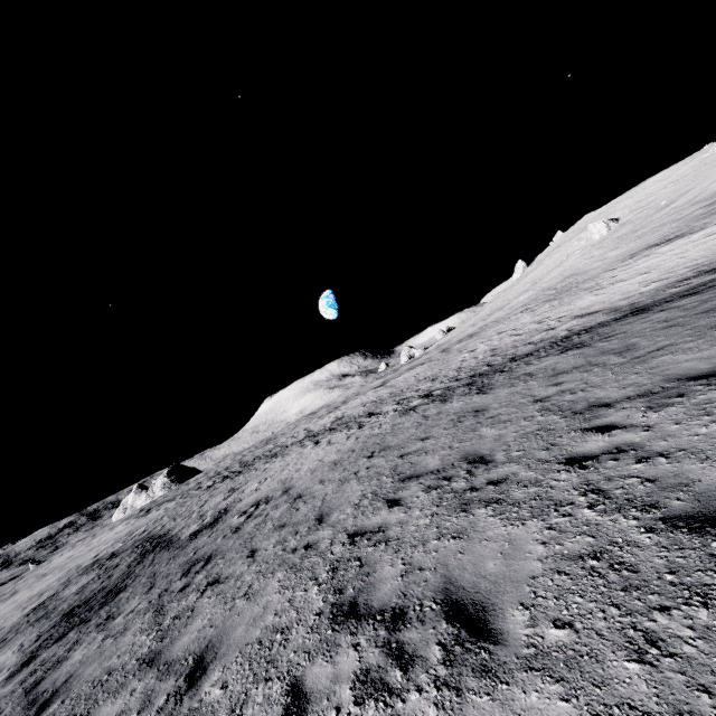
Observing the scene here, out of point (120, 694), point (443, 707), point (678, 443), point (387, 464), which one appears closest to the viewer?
point (443, 707)

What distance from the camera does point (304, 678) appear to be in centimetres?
392

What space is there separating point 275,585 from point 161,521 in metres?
24.8

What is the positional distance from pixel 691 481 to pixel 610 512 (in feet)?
2.91

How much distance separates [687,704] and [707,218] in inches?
1338

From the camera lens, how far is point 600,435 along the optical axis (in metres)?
5.87

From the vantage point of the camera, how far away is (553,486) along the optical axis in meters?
5.13

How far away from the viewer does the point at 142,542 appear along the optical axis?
2091cm

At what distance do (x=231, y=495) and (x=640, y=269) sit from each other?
95.9 ft

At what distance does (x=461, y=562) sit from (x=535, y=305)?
3459 centimetres

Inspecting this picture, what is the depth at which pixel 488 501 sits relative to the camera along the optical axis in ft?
18.4

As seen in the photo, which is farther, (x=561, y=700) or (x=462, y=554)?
(x=462, y=554)

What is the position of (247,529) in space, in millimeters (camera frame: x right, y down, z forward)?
(-3523, 5490, 11445)

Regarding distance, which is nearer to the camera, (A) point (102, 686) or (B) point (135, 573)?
(A) point (102, 686)

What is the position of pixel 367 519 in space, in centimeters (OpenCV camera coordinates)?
(20, 332, 734)

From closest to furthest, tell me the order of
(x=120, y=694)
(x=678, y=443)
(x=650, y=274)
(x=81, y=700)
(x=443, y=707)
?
(x=443, y=707) < (x=678, y=443) < (x=120, y=694) < (x=81, y=700) < (x=650, y=274)

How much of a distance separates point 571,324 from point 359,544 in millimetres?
17205

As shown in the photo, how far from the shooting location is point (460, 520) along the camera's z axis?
5.48 m

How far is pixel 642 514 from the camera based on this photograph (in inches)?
149

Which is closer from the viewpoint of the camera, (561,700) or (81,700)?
(561,700)

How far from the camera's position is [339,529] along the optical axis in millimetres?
7574

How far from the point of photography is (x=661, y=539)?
11.0ft

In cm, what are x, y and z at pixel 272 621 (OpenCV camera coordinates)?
(-129, 396, 538)
